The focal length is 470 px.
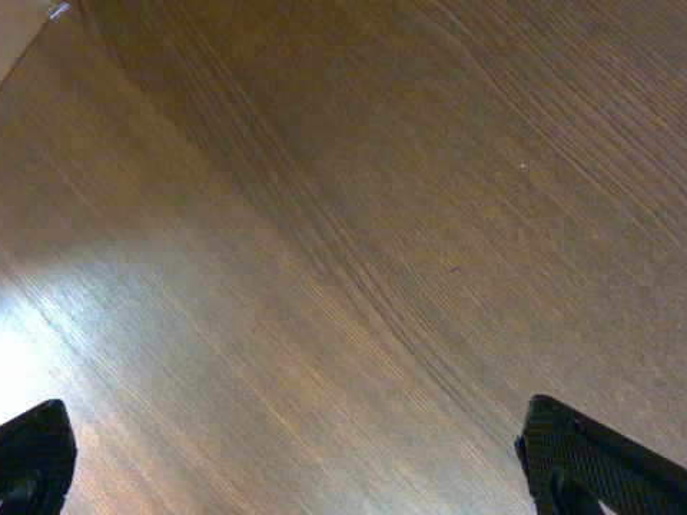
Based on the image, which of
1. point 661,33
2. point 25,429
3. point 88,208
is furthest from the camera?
point 88,208

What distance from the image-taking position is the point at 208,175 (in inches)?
13.63

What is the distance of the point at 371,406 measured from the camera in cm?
34.2

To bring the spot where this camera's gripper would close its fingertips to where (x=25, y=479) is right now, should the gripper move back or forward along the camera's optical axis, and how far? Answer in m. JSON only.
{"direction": "back", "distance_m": 0.020}

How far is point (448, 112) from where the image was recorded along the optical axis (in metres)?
0.321

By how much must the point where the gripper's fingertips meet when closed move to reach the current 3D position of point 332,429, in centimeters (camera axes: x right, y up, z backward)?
(0.1, -9.5, -25.3)

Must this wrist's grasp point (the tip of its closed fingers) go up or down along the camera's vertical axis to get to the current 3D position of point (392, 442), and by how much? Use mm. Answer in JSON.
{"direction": "down", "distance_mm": 101}

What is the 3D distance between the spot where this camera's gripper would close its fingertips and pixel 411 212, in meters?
0.250

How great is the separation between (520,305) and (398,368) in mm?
93

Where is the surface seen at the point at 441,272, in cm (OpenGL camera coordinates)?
(6.7, -1.0, -32.9)

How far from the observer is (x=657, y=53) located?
303 mm

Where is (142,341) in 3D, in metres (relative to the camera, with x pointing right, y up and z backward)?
(-0.163, -0.068, -0.363)

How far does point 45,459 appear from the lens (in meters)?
0.080

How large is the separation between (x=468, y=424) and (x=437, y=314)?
0.265 feet

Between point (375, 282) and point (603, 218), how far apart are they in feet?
0.499

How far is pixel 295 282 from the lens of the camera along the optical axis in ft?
1.126

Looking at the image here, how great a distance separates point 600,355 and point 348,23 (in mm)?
282

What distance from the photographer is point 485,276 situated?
32.6 centimetres

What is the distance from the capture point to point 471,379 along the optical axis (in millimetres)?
332

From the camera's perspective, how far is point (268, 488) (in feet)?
1.175

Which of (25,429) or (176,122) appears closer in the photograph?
(25,429)

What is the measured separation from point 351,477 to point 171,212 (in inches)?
9.60

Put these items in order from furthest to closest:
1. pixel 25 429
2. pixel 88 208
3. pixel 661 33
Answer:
pixel 88 208, pixel 661 33, pixel 25 429

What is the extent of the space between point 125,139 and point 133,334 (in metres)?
0.156

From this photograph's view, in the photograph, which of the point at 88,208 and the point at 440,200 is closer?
the point at 440,200

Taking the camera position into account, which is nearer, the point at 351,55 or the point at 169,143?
the point at 351,55

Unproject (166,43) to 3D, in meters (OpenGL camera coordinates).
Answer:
(-0.135, 0.164, -0.343)
